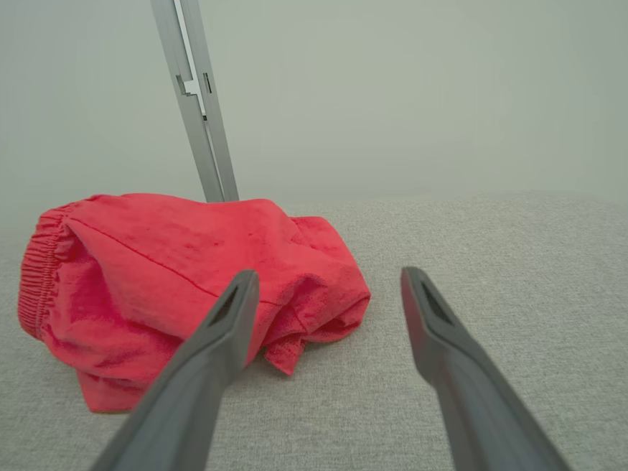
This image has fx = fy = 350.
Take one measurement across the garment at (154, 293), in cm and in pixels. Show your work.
True size ≈ 21.5 cm
Endpoints: (20, 323), (349, 250)
Size in the image = √((349 - 20)² + (323 - 250)²) = 337 px
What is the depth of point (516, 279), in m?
0.28
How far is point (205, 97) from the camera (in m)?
0.67
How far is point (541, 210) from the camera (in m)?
0.40
